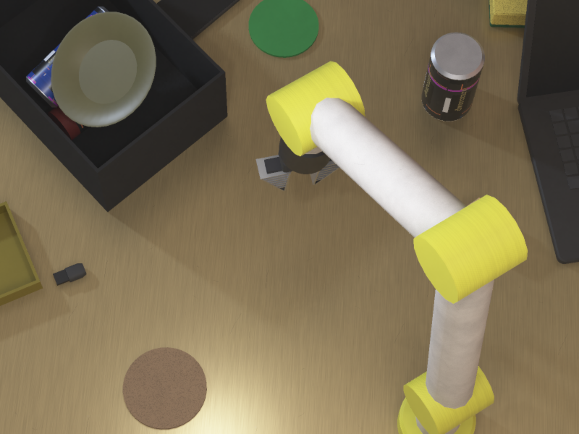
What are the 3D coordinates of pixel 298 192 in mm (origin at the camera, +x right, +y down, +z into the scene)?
(11, -31, 1804)

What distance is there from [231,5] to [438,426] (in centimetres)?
66.8

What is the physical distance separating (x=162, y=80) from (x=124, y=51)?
0.123m

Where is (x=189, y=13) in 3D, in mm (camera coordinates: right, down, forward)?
(-131, -269, 1891)

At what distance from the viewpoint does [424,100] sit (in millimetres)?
1835

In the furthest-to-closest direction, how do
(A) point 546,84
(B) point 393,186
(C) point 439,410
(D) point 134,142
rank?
(A) point 546,84 → (D) point 134,142 → (C) point 439,410 → (B) point 393,186

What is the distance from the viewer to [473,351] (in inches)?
55.25

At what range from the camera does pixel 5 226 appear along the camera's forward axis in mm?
1777

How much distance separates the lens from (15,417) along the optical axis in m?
1.688

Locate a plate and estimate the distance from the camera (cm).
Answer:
(103, 69), 175.0 cm

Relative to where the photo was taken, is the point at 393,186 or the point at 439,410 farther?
the point at 439,410

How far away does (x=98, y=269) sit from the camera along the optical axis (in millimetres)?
1761

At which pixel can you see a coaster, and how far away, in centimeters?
[283,27], 189.1 centimeters

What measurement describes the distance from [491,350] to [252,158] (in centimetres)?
38.5

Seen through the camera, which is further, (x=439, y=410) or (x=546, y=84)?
(x=546, y=84)

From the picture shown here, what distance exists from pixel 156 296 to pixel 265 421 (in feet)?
0.675

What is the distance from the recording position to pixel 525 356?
1.727 meters

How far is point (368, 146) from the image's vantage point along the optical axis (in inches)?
52.50

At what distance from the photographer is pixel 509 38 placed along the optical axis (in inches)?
74.58
